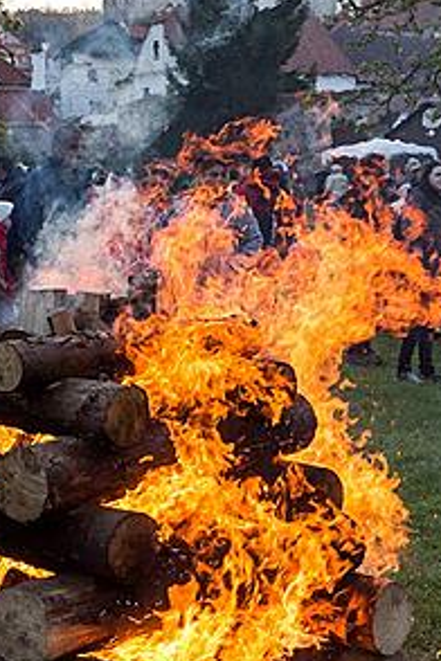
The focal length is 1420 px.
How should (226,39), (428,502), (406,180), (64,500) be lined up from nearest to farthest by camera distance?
1. (64,500)
2. (428,502)
3. (406,180)
4. (226,39)

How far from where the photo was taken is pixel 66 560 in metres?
4.31

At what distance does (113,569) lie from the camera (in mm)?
4198

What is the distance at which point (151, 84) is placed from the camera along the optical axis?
76.0 metres

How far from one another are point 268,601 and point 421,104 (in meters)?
25.1

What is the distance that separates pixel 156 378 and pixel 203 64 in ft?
141

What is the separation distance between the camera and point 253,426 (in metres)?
4.88

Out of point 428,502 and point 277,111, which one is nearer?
point 428,502

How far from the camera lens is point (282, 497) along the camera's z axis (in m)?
4.98

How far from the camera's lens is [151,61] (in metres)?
77.1

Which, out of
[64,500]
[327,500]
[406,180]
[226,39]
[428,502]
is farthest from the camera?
[226,39]

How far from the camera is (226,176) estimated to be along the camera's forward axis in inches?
594

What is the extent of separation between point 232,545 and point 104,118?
72781mm

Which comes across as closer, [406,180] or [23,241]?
[23,241]

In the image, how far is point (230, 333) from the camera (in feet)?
16.1

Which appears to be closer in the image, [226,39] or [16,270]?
[16,270]

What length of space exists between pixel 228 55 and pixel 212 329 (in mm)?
42435

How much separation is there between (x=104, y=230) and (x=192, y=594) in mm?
5512

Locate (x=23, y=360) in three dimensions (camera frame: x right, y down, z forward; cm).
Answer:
(-62, 10, 441)

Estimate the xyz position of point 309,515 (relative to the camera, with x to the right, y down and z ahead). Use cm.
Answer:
(31, 65, 503)

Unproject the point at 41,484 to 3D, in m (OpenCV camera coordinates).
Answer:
(-0.53, 0.46, 4.20)

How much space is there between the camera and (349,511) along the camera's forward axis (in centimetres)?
540

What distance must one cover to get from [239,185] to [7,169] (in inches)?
174
